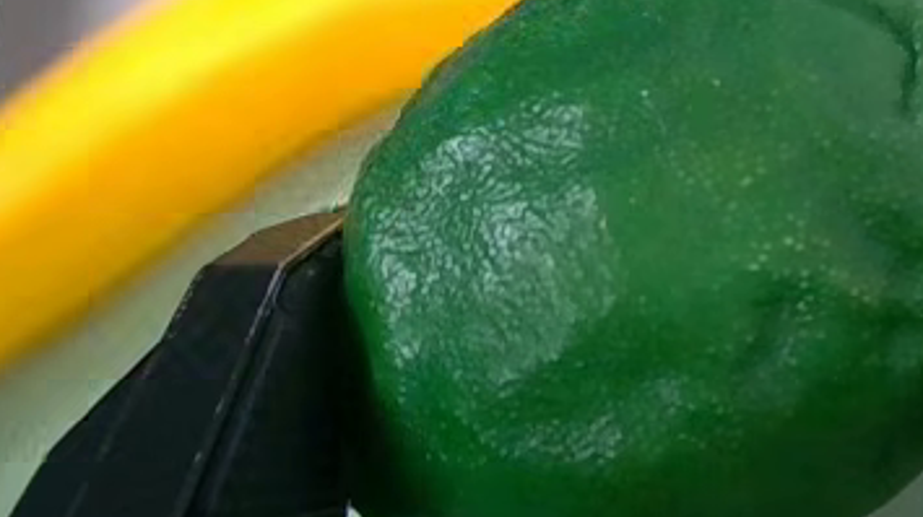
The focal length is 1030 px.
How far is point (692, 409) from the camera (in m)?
0.066
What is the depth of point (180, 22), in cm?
16.4
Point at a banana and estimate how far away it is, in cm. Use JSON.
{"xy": [152, 131], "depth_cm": 16.0}
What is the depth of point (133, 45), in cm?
16.4
